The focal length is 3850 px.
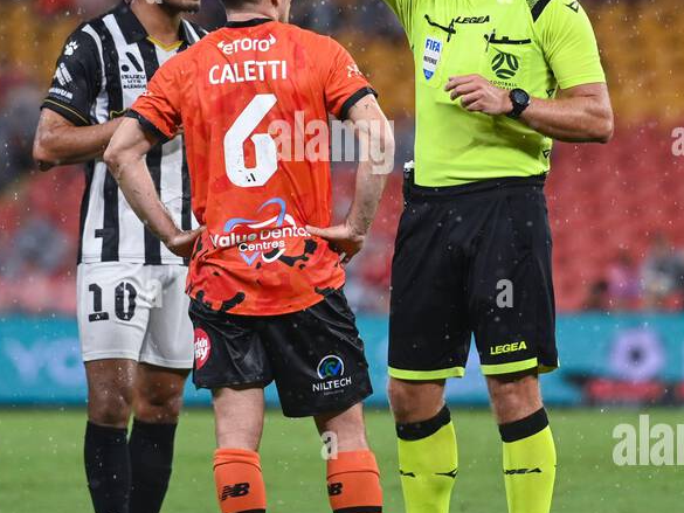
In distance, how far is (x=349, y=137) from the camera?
98.2 feet

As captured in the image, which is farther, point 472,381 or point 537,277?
point 472,381

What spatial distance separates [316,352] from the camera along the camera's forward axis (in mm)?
12232

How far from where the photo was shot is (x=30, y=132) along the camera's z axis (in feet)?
146

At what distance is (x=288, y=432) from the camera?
95.0 feet

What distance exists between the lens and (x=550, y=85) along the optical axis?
13.2 metres

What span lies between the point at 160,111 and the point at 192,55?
0.21 meters

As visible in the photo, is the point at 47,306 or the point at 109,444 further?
the point at 47,306

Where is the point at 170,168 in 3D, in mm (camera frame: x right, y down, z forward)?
(-637, -325, 14261)

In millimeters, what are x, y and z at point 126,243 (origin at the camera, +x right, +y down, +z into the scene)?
(-785, -47, 14046)

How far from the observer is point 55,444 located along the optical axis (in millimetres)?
27768

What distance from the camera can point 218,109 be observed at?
12134mm

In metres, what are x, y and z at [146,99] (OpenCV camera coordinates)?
(-0.62, -0.50, 12.32)

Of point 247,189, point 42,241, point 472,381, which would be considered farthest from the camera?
point 42,241

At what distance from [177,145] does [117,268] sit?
60cm

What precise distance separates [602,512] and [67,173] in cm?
2683

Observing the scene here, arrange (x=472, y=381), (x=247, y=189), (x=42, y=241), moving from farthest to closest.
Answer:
1. (x=42, y=241)
2. (x=472, y=381)
3. (x=247, y=189)

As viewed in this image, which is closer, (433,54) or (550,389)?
(433,54)

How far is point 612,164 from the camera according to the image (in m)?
42.7

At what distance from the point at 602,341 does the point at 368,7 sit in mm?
13351

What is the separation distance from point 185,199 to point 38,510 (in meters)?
5.84

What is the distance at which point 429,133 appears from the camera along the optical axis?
13160mm

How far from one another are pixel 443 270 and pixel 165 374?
1554mm
